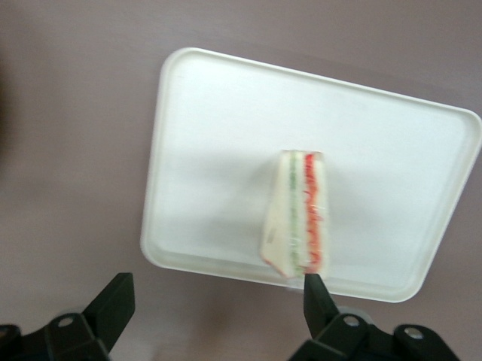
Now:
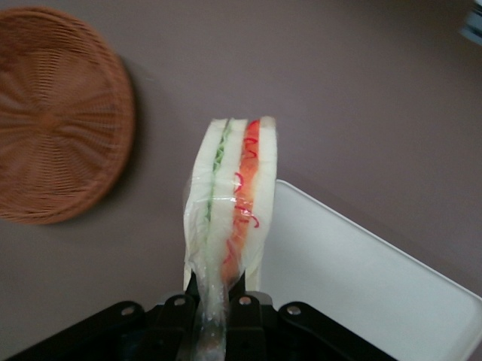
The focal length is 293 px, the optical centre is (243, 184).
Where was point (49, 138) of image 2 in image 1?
out of view
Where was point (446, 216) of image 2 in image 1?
[402, 22]
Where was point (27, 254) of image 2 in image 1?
out of view
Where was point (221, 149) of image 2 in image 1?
moved
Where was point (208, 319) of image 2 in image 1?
moved
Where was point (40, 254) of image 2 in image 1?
out of view
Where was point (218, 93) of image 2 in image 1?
out of view
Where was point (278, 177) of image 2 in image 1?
[180, 50]
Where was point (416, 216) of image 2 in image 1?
[365, 37]
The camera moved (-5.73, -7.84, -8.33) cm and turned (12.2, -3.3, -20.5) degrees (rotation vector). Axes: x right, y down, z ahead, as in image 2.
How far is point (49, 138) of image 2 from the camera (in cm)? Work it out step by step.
Match in image 1: out of view, so can't triangulate
Depth by eye ≈ 43.2 cm
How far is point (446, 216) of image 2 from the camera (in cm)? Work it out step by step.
Match in image 1: (402, 22)
Lens distortion: small
Without the rotation = (402, 22) rotated by (-12.2, 3.3, 20.5) degrees = (447, 155)
Disparity in y = 155 - 216 = -61 px
Pixels from centre = 155 - 184 = -29 px
Depth = (focal length × move down - pixels from centre × move ahead) / disparity = (293 × (-7.84) - (-29) × (-8.33)) / (-61) = (-2297.12 - 241.57) / (-61) = -2538.69 / (-61) = 41.6 cm
